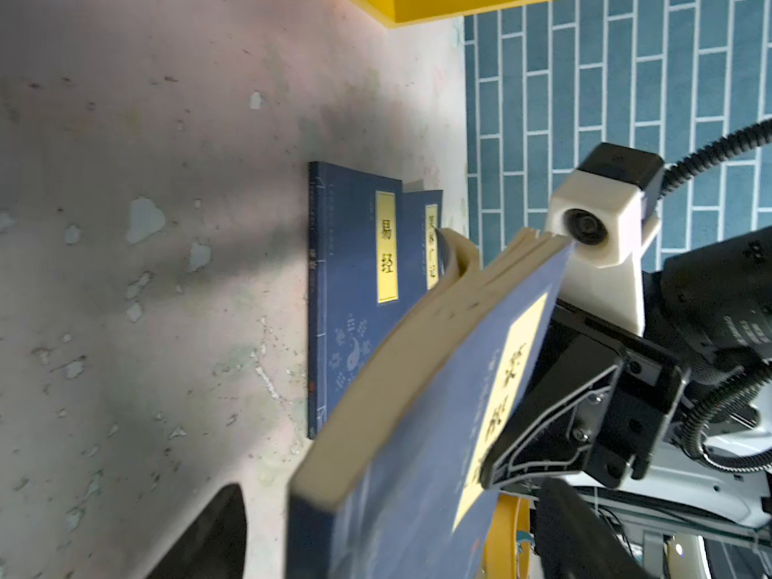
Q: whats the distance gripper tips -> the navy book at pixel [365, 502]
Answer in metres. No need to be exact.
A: I'd put it at 0.03 metres.
